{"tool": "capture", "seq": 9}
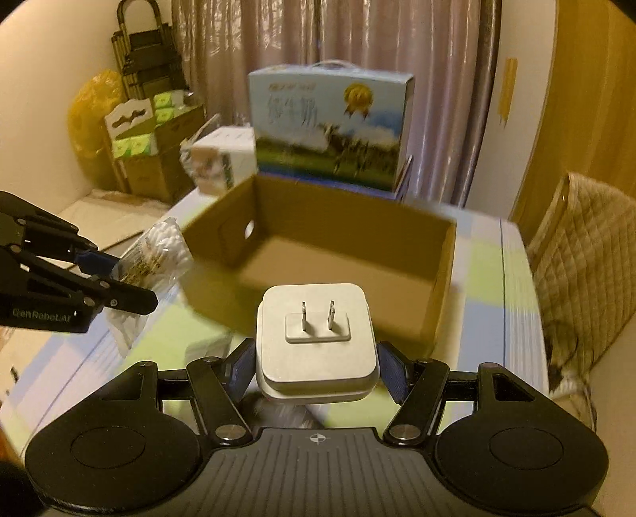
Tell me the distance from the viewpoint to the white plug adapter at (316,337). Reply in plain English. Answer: Looks like 11.9 cm.
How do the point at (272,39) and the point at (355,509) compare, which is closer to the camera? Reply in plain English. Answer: The point at (355,509) is closest.
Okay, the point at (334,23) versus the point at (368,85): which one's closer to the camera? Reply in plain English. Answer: the point at (368,85)
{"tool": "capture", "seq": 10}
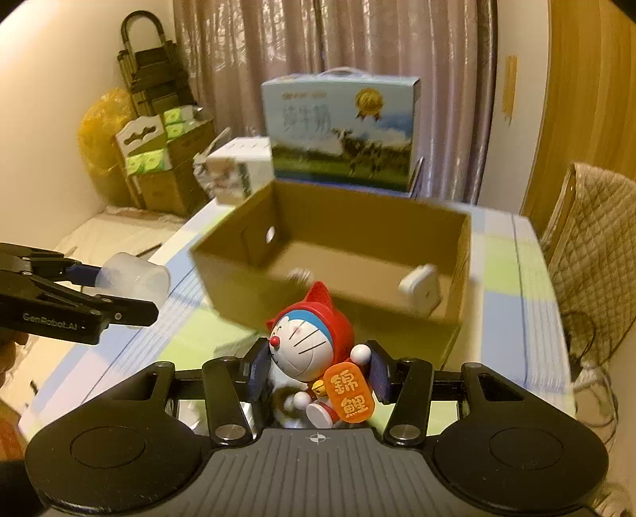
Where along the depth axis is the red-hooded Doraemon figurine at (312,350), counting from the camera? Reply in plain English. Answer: Around 11.5 cm.
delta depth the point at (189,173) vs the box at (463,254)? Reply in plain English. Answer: Estimated 89.9 cm.
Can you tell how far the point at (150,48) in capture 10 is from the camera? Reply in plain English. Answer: Its depth is about 128.3 cm.
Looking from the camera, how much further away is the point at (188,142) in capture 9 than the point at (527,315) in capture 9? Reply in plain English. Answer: The point at (188,142) in capture 9 sits 71.5 cm further back.
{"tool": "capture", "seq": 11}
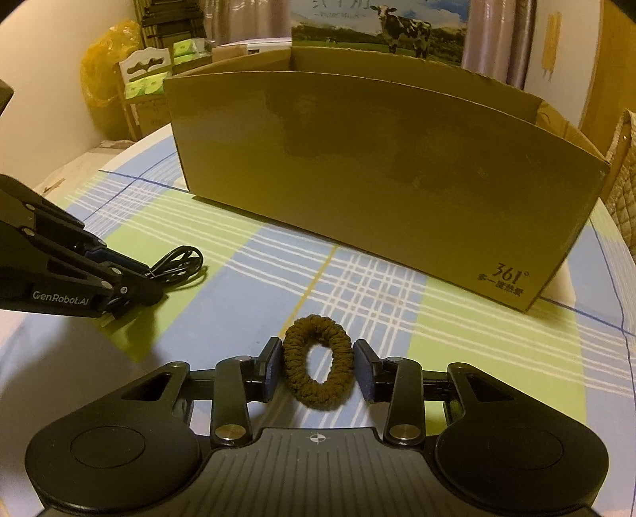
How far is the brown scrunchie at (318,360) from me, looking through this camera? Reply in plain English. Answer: Depth: 16.2 cm.
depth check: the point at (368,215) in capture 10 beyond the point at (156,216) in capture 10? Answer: no
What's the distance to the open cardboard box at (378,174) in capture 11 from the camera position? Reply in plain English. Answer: About 18.0 cm.
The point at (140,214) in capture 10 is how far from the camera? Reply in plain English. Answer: 134.2 cm or so.
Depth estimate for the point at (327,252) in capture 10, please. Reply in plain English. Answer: The camera is 55.7 cm from the point at (327,252) in capture 10.
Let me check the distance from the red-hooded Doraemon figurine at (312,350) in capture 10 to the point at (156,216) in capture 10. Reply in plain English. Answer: Roughly 148.2 cm.
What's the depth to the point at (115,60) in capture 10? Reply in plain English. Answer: The depth is 112.0 cm.
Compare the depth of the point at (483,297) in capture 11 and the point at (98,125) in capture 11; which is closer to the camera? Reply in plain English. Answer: The point at (483,297) in capture 11 is closest.
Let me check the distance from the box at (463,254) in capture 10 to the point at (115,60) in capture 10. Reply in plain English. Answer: Straight line: 207.4 cm.
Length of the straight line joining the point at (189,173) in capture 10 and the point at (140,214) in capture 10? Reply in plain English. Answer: Roughly 38.3 cm in a straight line.
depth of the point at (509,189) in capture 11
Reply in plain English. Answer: The point at (509,189) in capture 11 sits about 14.0 cm away.
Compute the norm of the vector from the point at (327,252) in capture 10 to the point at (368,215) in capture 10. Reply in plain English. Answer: I get 11.7 cm.
